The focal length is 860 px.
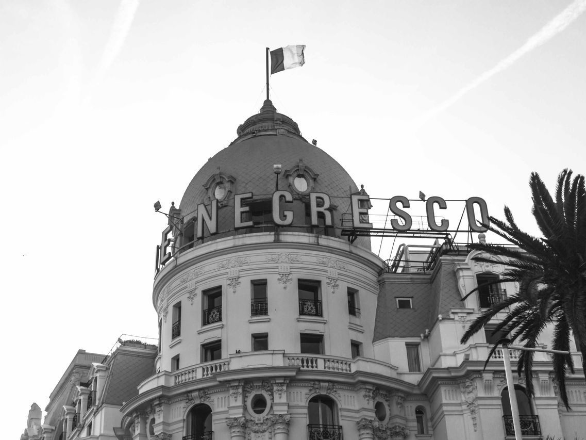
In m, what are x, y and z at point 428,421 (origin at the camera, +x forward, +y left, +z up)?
(51.65, -8.19, -12.17)

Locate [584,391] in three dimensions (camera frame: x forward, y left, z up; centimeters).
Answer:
(5067, -1730, -1015)

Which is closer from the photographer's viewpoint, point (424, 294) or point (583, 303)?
point (583, 303)

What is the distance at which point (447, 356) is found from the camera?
51.2 m

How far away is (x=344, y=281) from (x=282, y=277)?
4.28 metres

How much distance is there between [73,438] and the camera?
63136 millimetres

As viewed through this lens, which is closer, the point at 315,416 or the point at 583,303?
the point at 583,303

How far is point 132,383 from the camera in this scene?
5943cm

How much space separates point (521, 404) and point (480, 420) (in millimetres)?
3060

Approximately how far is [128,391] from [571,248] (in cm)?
3360

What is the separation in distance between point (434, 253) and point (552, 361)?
1375 cm

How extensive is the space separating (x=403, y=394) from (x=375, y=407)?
6.93ft

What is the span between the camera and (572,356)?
51.6 m

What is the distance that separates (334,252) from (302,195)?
4.66 m

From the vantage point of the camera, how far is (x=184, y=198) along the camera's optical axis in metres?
61.7

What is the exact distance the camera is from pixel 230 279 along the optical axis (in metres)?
53.9

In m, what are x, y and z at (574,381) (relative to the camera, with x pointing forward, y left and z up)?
(50.71, -16.73, -9.57)

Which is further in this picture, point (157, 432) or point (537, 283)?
point (157, 432)

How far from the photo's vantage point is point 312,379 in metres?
49.2

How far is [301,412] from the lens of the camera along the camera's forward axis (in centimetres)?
4869

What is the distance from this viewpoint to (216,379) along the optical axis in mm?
49270
